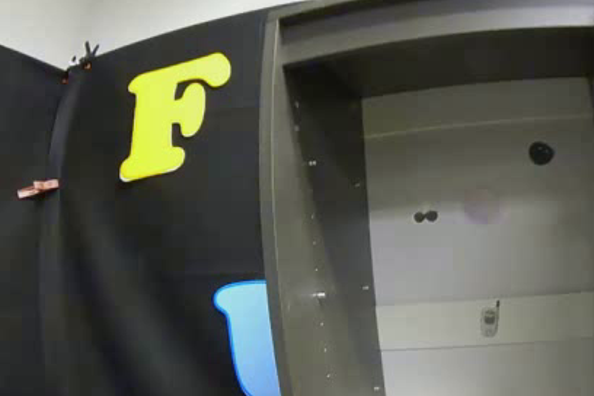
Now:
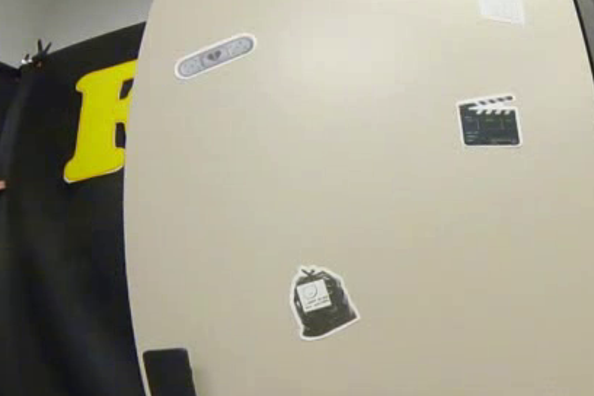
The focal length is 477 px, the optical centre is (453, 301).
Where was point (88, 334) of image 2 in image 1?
[144, 329]
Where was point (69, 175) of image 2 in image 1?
[125, 174]
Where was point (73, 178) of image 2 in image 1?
[129, 177]
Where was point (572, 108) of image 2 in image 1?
moved
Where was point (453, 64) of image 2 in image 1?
moved
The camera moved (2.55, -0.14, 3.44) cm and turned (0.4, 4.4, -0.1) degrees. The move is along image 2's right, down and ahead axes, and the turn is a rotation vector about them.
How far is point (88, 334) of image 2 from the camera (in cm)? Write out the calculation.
Same point in image 1: (144, 329)
Lens distortion: too large to triangulate
Estimated depth ≈ 70.8 cm
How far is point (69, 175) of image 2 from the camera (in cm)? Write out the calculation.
Same point in image 1: (125, 174)
Lens distortion: too large to triangulate
Estimated depth ≈ 67.6 cm
